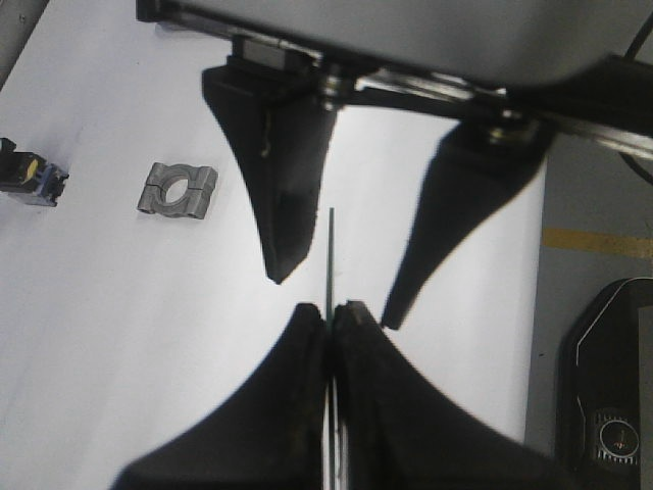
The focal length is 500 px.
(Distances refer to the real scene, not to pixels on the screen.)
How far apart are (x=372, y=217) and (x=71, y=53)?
0.350 metres

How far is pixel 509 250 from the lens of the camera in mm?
282

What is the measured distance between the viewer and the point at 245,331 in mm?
310

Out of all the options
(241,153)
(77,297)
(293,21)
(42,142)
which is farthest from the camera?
(42,142)

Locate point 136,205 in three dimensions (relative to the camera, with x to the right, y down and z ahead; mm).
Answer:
(-144, -13, 377)

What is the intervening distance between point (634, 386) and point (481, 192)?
82.1 centimetres

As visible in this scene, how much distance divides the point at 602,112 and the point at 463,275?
186 millimetres

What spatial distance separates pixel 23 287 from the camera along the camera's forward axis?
0.377 metres

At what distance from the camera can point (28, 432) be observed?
1.073ft

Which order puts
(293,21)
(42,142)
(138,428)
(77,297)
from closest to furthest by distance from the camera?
(293,21), (138,428), (77,297), (42,142)

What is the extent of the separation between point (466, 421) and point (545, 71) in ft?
0.208

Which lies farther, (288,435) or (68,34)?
(68,34)

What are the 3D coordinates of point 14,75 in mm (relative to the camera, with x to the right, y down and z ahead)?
(-303, -143, 489)

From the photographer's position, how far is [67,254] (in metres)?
0.378

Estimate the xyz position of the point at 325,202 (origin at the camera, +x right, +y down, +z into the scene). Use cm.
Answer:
(-0.1, -1.3, 33.0)

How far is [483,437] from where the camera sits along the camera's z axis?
2.58 inches

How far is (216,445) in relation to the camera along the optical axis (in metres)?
0.062

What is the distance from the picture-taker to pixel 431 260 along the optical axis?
131 mm

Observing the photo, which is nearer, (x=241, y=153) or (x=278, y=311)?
(x=241, y=153)

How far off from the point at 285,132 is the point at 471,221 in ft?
0.177

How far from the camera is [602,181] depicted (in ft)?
3.338

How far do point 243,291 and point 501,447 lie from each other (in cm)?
27.0

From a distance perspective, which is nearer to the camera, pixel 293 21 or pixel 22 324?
pixel 293 21
